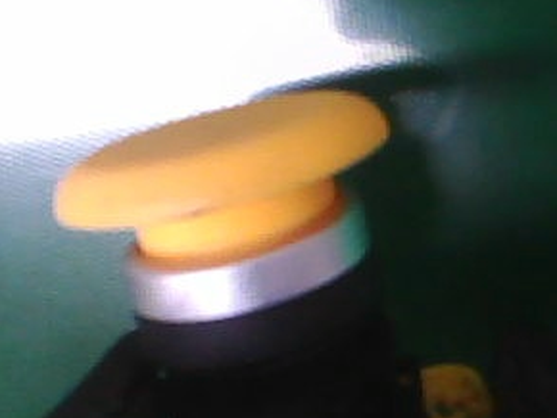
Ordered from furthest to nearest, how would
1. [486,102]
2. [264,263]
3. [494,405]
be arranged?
1. [486,102]
2. [494,405]
3. [264,263]

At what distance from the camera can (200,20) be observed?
0.153 m

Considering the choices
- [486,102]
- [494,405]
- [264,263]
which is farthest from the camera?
[486,102]

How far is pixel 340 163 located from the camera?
104 mm

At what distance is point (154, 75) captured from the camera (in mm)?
156

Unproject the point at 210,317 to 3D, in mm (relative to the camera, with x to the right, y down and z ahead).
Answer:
(-7, 11, 98)

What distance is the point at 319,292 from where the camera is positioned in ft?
0.327

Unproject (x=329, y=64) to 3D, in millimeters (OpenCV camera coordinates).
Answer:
(8, -23, 150)

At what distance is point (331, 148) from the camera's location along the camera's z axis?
0.338ft

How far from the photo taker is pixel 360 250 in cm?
10.4

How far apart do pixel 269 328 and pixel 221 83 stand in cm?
6.5

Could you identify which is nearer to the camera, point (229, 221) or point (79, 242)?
point (229, 221)

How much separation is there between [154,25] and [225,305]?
0.071m

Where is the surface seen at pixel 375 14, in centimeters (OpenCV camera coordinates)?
(1.5, -3.1, 14.7)

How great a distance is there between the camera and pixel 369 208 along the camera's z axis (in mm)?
153

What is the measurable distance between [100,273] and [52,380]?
2.2 centimetres

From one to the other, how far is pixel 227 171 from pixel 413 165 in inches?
2.33

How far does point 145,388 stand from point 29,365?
0.074 meters

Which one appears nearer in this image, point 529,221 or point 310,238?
point 310,238

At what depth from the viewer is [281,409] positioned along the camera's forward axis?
0.096m

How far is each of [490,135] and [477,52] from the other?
0.013 meters

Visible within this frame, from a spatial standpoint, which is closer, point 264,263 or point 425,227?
point 264,263

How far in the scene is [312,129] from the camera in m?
0.103
